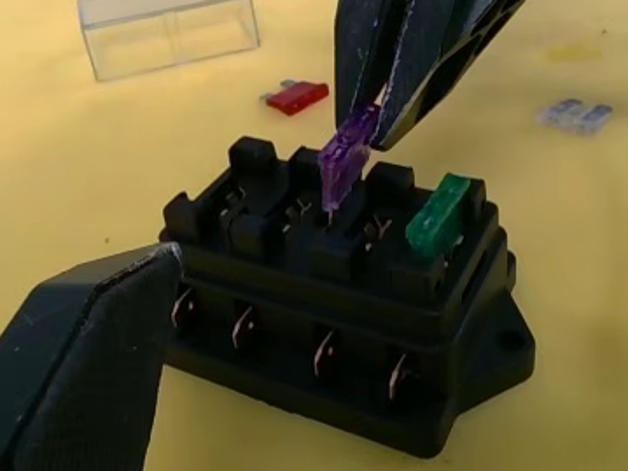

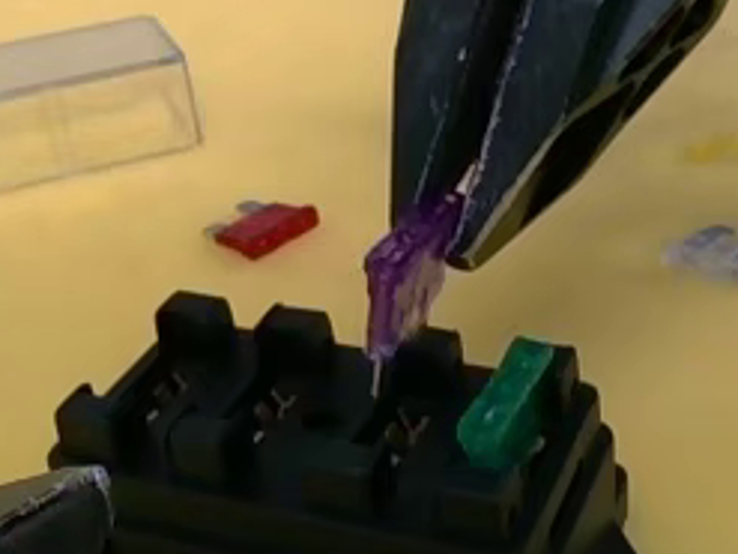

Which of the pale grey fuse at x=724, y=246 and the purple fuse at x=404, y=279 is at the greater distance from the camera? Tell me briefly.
The pale grey fuse.
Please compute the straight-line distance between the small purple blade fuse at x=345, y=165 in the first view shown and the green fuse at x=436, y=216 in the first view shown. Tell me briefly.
Somewhere around 2 cm.
